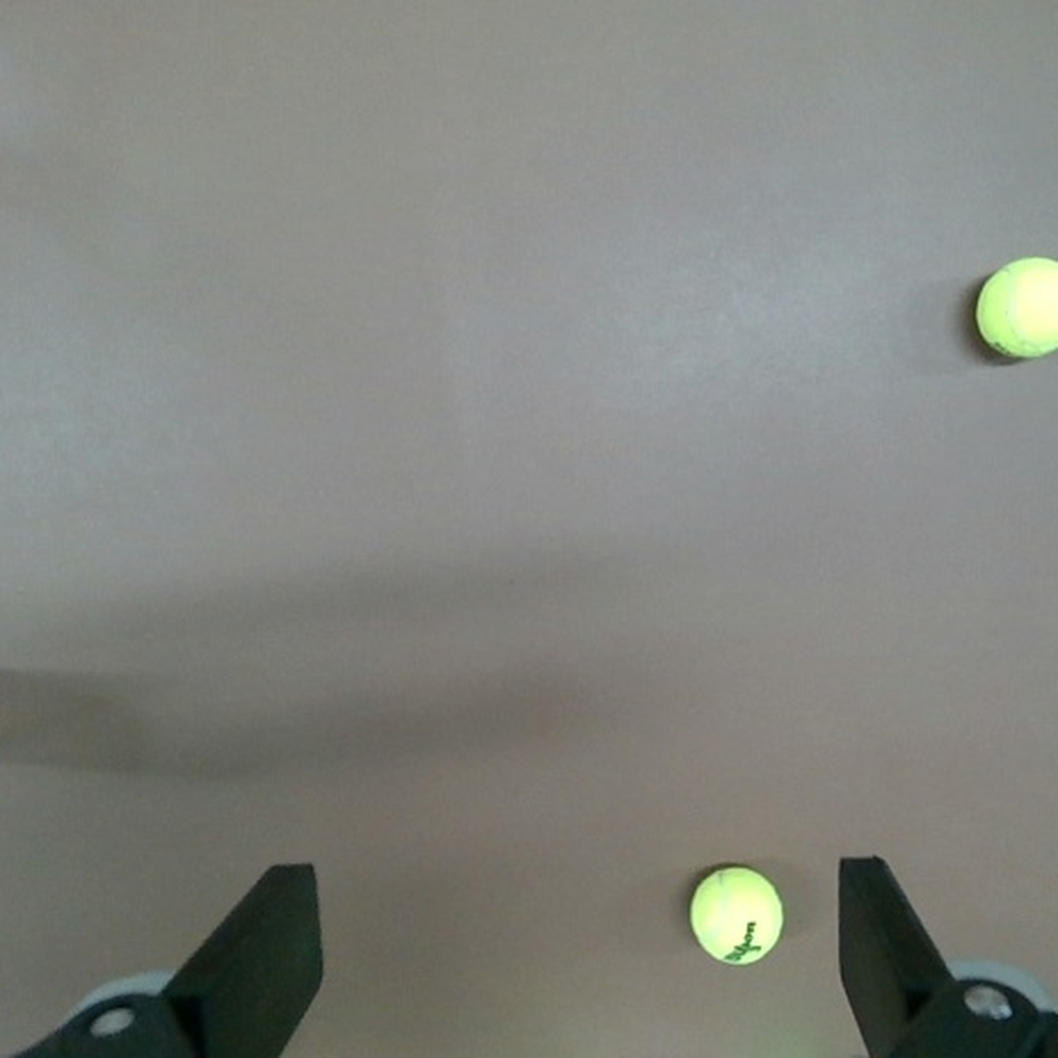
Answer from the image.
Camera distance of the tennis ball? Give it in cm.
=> 63.7cm
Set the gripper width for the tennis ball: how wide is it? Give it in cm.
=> 7.1cm
